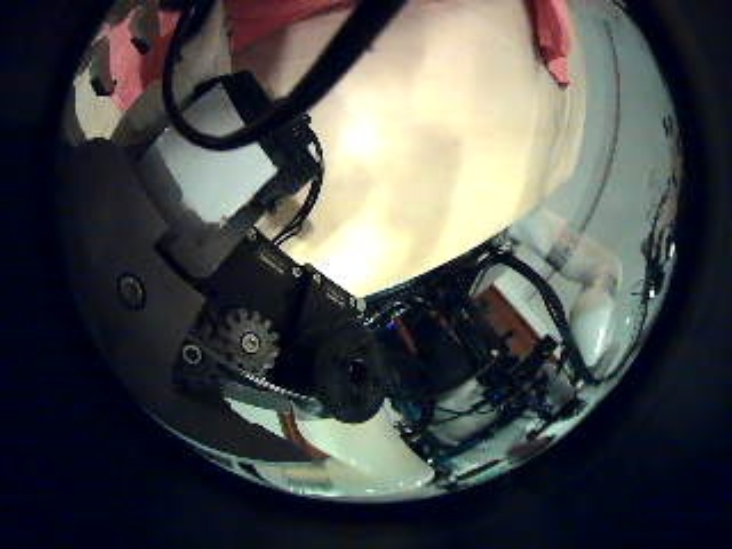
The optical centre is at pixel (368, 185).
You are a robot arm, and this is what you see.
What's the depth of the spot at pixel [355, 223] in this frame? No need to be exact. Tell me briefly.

The spot at pixel [355, 223] sits about 0.12 m away.

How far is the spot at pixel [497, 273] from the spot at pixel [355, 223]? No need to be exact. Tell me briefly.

Straight line: 1.48 m.

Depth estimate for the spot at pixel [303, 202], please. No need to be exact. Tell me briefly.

Its depth is about 0.10 m.

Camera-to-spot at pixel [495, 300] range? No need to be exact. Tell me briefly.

About 1.03 m.

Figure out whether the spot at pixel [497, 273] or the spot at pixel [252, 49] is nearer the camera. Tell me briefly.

The spot at pixel [252, 49], I think.

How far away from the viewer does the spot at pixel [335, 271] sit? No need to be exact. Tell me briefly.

Maybe 0.14 m.

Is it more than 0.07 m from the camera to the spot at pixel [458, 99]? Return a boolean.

true

